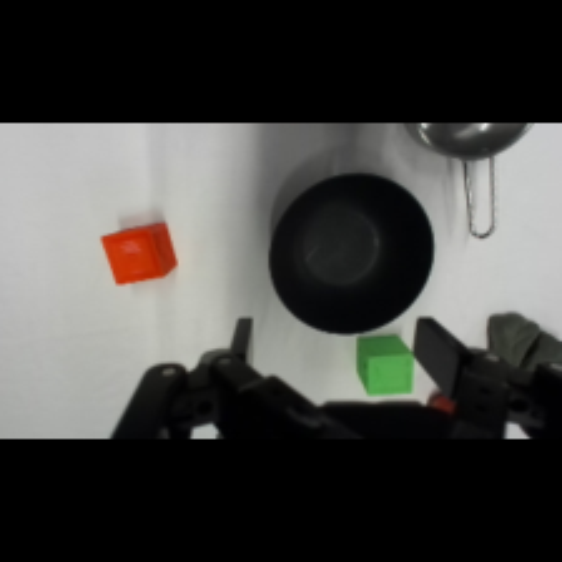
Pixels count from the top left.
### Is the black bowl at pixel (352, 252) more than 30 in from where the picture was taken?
no

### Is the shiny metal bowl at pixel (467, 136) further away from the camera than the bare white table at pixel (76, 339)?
no

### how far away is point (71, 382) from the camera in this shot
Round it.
about 17 in

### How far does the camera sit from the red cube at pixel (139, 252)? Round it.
about 13 in

